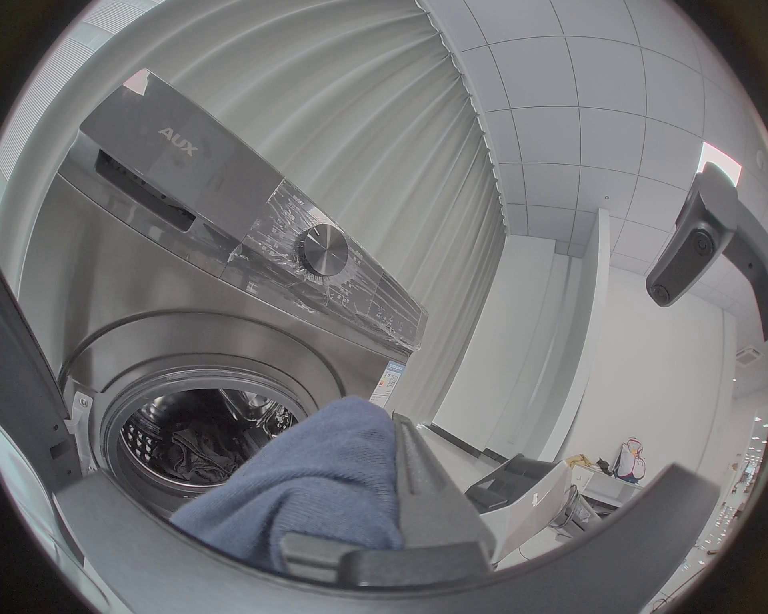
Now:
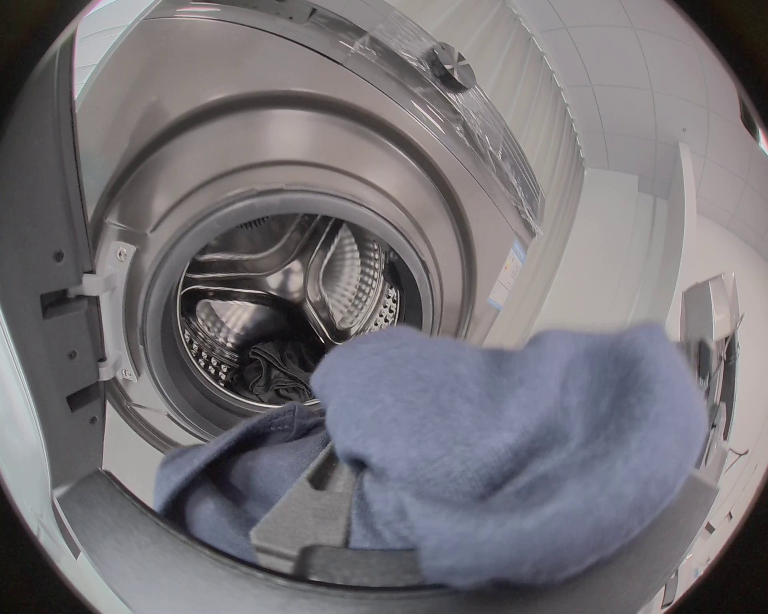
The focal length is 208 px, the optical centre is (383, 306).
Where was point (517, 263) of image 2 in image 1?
[394, 375]
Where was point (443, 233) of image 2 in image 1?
[314, 379]
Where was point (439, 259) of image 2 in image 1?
[312, 395]
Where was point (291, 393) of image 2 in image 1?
[209, 473]
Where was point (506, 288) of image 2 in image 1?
[384, 396]
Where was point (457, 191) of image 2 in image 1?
[324, 351]
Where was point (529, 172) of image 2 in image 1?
[407, 304]
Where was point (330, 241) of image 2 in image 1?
hidden
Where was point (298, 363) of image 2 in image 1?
[213, 447]
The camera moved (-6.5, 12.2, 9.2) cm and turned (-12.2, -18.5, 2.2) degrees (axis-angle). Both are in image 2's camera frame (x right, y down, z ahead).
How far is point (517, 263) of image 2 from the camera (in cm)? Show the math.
Match in image 1: (394, 375)
Lens distortion: too large to triangulate
Depth by eye ≈ 30.5 cm
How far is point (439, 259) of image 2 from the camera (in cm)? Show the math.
Match in image 1: (312, 395)
Lens distortion: too large to triangulate
Depth by eye ≈ 22.7 cm
